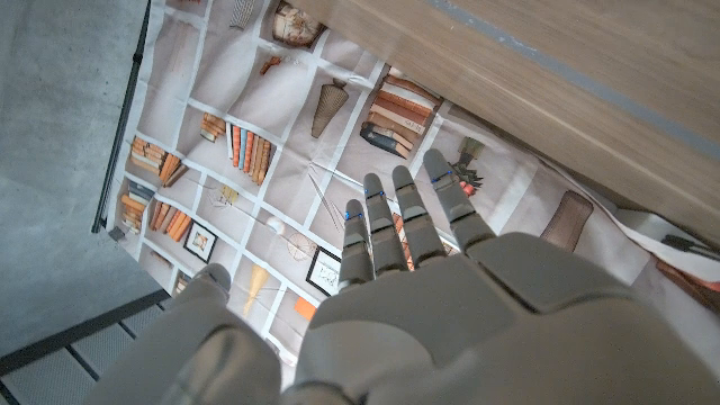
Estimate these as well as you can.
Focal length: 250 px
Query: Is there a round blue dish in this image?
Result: no
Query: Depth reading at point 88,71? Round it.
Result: roughly 0.77 meters
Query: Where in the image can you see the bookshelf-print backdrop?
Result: 248,147
